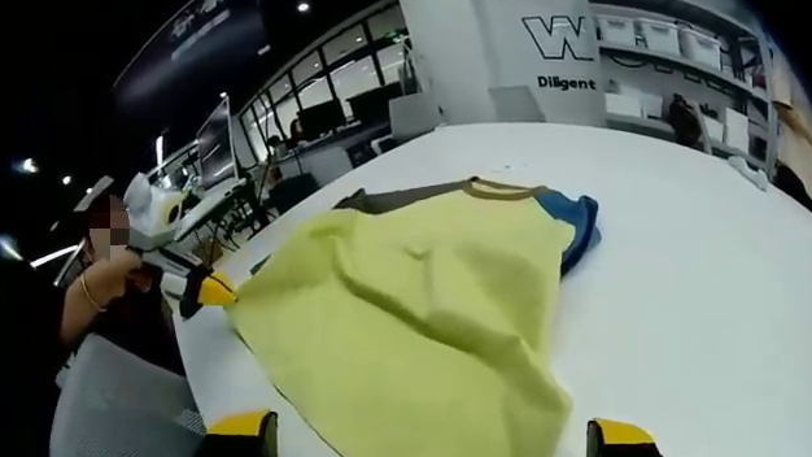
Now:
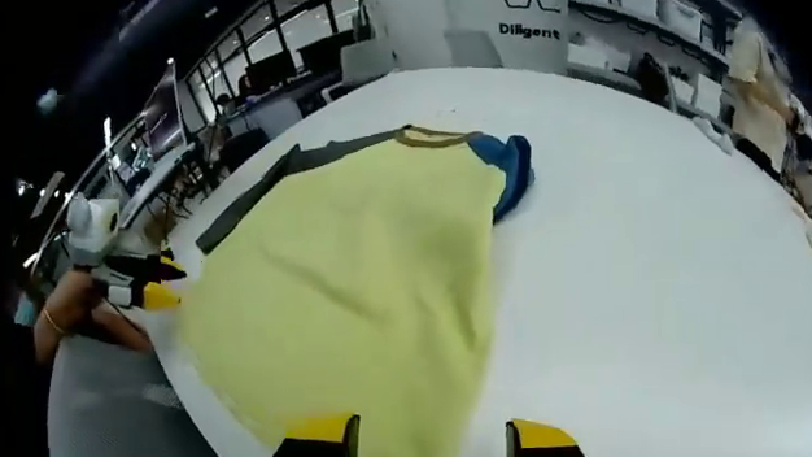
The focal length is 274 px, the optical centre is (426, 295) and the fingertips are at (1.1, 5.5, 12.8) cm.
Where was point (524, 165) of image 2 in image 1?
[591, 223]
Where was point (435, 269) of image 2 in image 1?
[508, 311]
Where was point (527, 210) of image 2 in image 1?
[595, 267]
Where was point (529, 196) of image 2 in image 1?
[596, 251]
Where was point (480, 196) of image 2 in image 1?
[549, 247]
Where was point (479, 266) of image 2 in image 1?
[549, 312]
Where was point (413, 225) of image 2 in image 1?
[484, 269]
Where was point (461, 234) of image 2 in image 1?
[531, 281]
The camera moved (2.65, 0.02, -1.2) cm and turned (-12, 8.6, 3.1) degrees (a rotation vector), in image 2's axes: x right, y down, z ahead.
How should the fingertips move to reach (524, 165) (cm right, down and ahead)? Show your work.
Match in image 1: (591, 223)
Lens distortion: too large to triangulate
Depth by eye ≈ 24.5 cm
Right of the camera ≈ 10.1 cm
Down from the camera ≈ -13.3 cm
From the fingertips = (right, down, depth) - fingertips = (10.1, -13.3, 24.5) - (1.1, 5.5, 12.8) = (9.0, -18.8, 11.7) cm
Between the fingers? no
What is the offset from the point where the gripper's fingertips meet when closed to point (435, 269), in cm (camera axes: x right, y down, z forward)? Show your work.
Match in image 1: (508, 311)
Lens distortion: too large to triangulate
Depth by eye ≈ 20.3 cm
Right of the camera = (x - centre x) * depth / focal length = (435 - 426) * 20.3 / 274 = 0.7 cm
Down from the camera = (y - centre y) * depth / focal length = (269 - 295) * 20.3 / 274 = -1.9 cm
From the fingertips = (right, down, depth) - fingertips = (0.7, -1.9, 20.3) - (1.1, 5.5, 12.8) = (-0.4, -7.4, 7.5) cm
Between the fingers? no
